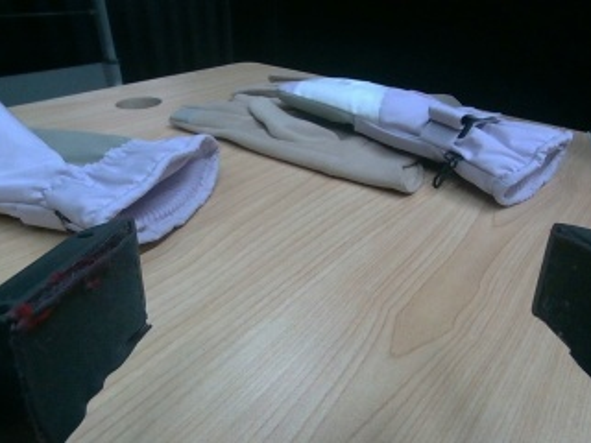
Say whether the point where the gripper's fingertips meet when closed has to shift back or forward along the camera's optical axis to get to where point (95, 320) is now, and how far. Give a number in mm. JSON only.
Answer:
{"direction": "back", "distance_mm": 42}

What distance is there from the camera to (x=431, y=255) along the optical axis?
22.0 centimetres

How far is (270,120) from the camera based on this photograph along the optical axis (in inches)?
13.63

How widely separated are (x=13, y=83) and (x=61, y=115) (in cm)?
53.8

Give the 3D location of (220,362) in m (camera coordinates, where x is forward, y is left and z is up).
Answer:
(0.158, 0.029, -0.056)

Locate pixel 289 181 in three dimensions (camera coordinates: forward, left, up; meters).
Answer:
(0.292, 0.005, 0.029)

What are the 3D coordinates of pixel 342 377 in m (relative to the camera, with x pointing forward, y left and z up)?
(0.153, -0.018, -0.060)

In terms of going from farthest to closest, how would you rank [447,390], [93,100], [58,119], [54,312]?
1. [93,100]
2. [58,119]
3. [447,390]
4. [54,312]

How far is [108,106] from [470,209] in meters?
0.38

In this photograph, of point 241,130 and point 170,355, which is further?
point 241,130

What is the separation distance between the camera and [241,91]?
1.478ft

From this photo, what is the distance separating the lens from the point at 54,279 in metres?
0.06

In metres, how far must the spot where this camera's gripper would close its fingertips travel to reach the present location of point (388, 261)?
0.11

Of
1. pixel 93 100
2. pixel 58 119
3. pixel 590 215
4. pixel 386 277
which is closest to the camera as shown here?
pixel 386 277

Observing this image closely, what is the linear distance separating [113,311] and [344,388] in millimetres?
101

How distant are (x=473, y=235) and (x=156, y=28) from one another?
0.90m

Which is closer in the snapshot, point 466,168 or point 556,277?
point 556,277

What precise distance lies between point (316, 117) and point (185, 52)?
0.67 m

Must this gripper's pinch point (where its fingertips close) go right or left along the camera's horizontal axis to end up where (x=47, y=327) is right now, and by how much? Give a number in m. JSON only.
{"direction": "left", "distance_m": 0.049}

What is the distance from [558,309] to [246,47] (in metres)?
0.85

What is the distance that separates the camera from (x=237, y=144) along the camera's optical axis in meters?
0.35

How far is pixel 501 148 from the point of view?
0.862 ft

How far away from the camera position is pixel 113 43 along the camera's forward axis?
896mm

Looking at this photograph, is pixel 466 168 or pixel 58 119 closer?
pixel 466 168

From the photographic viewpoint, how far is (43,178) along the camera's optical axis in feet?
0.73

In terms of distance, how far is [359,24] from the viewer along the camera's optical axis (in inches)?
24.24

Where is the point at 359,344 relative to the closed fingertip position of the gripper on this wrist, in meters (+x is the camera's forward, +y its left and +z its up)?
(0.053, -0.015, -0.044)
